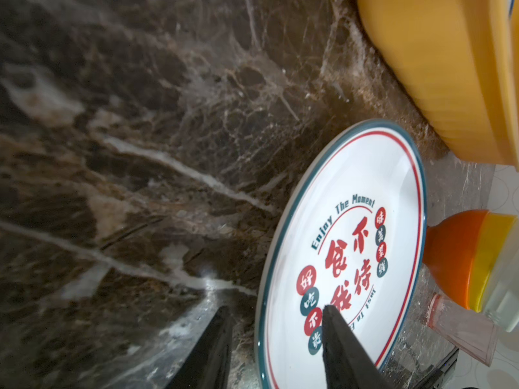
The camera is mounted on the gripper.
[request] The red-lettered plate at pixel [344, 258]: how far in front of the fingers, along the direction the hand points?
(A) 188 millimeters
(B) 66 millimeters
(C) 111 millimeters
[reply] (B) 66 millimeters
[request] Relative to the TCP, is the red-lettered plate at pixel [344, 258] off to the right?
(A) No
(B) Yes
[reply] (B) Yes
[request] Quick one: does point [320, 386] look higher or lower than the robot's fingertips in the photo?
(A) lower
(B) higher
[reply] (A) lower
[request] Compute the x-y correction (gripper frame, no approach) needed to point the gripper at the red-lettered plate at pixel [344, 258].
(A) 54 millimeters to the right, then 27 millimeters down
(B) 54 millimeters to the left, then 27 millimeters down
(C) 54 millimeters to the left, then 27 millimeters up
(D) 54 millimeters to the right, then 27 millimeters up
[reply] (A) 54 millimeters to the right, then 27 millimeters down
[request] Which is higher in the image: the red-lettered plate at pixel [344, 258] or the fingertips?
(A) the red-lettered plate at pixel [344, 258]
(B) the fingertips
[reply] (A) the red-lettered plate at pixel [344, 258]
